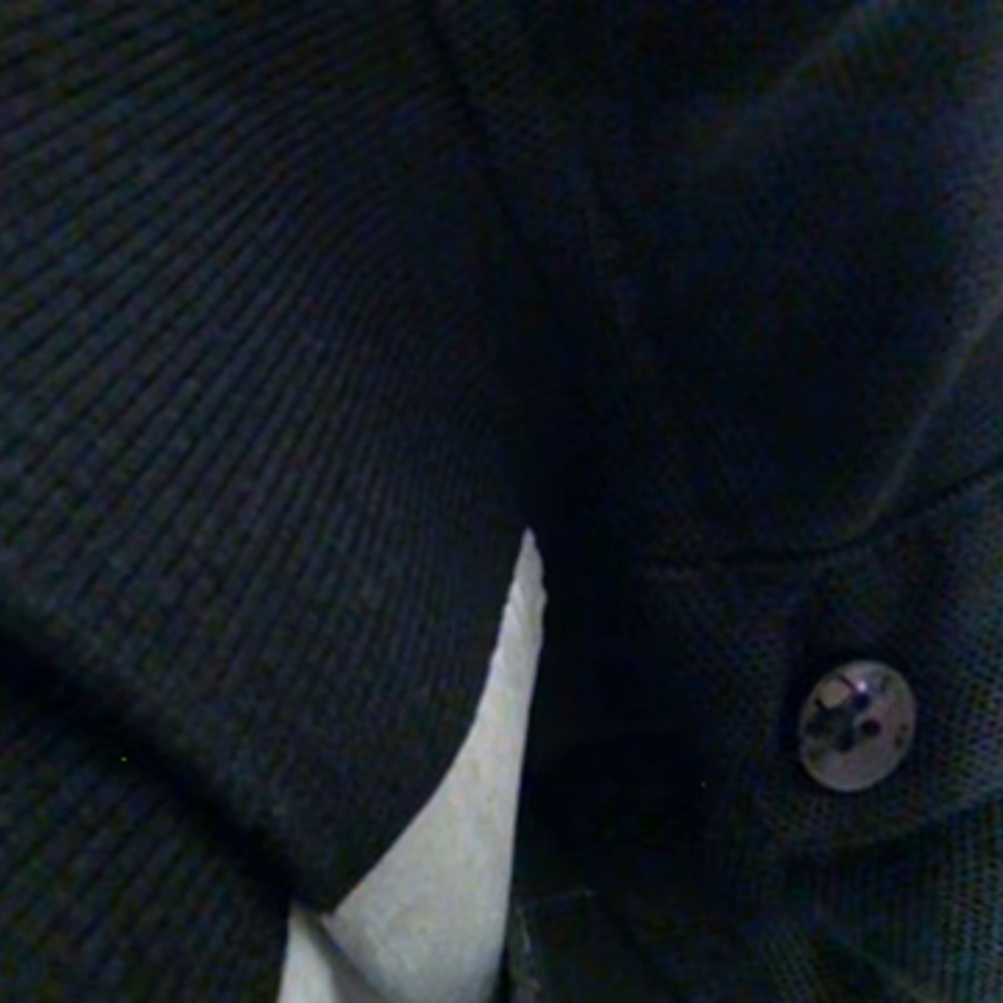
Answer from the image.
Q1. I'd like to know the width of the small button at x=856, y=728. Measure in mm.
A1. 11 millimetres

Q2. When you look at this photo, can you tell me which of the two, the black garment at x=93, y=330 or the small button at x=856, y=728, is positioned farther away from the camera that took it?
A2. The small button

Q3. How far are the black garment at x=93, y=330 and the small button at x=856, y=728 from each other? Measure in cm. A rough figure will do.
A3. 8 centimetres

